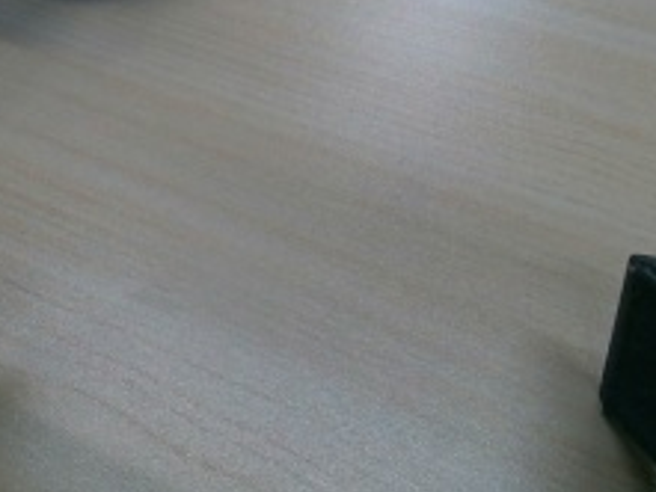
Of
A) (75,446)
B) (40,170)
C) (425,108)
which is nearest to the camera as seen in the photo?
(75,446)

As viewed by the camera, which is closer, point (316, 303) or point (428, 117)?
point (316, 303)

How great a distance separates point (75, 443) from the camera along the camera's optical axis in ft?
0.29

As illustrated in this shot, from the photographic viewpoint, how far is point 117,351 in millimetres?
97

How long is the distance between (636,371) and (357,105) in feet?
0.24

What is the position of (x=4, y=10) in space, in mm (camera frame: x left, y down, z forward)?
(74, -54, 137)

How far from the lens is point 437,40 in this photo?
147 mm

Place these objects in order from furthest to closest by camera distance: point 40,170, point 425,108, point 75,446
point 425,108 → point 40,170 → point 75,446

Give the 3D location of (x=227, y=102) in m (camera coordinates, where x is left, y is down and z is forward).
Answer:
(0.021, -0.029, 0.129)

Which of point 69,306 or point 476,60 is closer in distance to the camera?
point 69,306

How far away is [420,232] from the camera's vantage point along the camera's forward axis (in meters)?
0.12

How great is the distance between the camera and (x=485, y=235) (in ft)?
0.39

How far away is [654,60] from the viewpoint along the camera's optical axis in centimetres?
15.1

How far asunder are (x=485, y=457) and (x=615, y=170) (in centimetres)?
6.5

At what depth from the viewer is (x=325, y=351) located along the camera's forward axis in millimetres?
102

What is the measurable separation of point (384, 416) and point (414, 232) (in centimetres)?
3.4

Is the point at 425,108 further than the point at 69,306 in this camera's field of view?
Yes

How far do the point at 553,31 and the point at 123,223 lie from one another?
0.11 m

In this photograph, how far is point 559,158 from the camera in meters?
0.13

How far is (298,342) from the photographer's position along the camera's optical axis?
102 mm

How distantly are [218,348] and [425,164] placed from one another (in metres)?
0.05

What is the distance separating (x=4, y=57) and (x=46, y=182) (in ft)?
0.12

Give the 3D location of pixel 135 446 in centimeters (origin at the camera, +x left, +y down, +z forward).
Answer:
(2.8, 2.9, 9.0)
